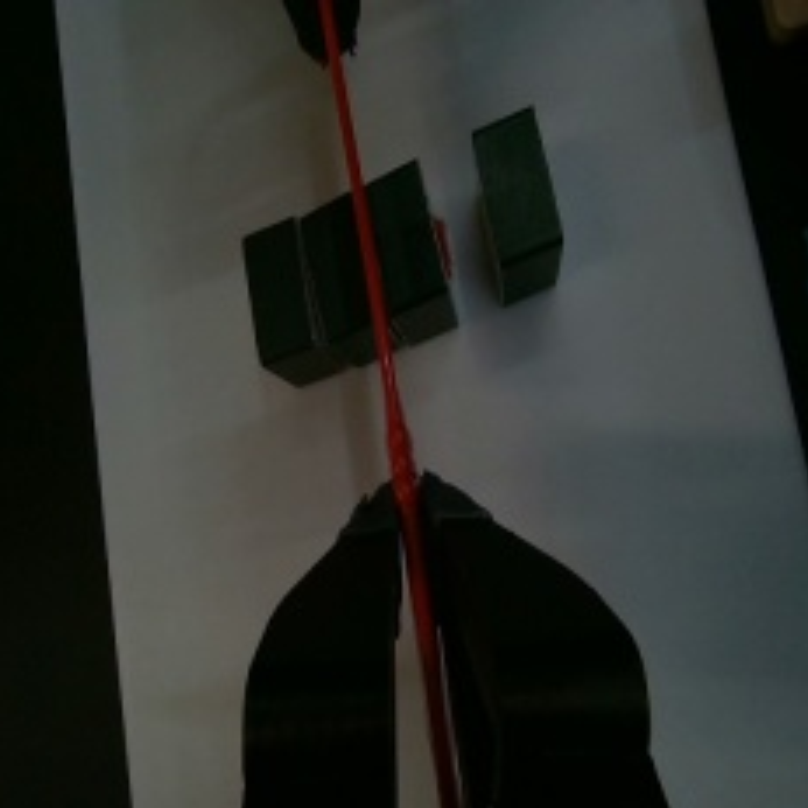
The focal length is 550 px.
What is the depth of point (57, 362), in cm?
26.0
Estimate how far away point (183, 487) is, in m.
0.242
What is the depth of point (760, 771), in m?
0.190
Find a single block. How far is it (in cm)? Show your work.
Location: (519, 204)
Opposite edges: (482, 214), (553, 198)
Span in pixels = √((553 − 482)² + (214 − 198)²) = 73 px
Actual span ≈ 2.3 cm
Distance = focal length × actual span / span in pixels = 550 × 2.3 / 73 = 17.3 cm
